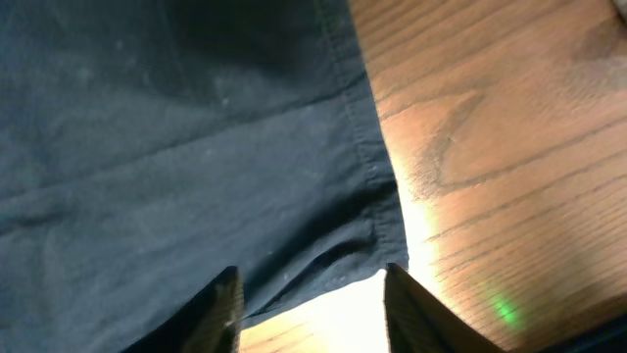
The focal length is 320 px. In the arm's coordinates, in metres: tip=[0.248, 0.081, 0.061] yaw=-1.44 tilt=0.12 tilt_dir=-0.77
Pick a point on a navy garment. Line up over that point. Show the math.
Navy garment: pixel (194, 162)
Where the gripper would land: (297, 191)
Gap right in the image ~ -0.050 m
Gap up in the image ~ 0.017 m
Image right, in the arm's axes = (cos(yaw), sin(yaw)) = (cos(-1.44), sin(-1.44)) = (0.130, -0.991)
Image up, in the arm's axes = (-sin(yaw), cos(yaw)) = (0.991, 0.130)
Move = gap right * image right + gap up * image up = -0.050 * (0.130, -0.991) + 0.017 * (0.991, 0.130) = (0.010, 0.052) m
Goal = tip + move = (0.248, 0.081) + (0.010, 0.052) = (0.258, 0.133) m
Distance to move = sqrt(0.010**2 + 0.052**2) = 0.053 m
Already lined up (within 0.02 m)? 0.053 >= 0.02, so no
